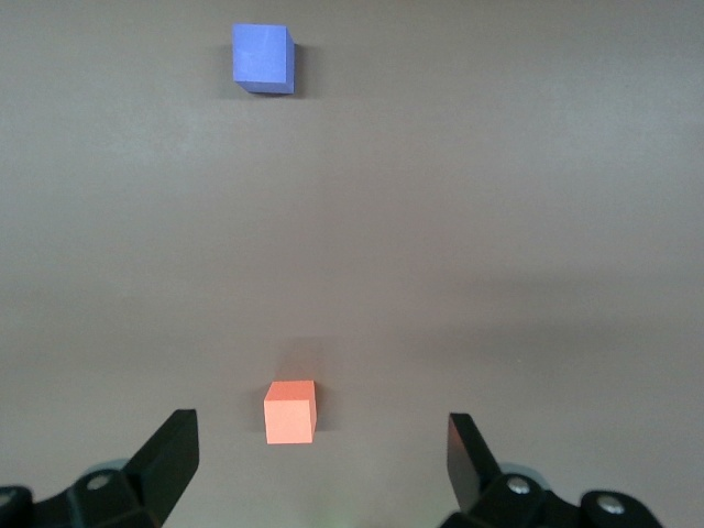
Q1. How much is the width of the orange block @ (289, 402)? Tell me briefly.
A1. roughly 6.9 centimetres

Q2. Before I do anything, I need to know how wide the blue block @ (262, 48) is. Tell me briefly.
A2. Probably around 6.8 centimetres.

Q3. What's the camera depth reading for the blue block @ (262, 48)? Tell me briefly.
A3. 47.1 centimetres.

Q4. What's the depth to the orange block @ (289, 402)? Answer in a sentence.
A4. I'd estimate 56.2 centimetres.

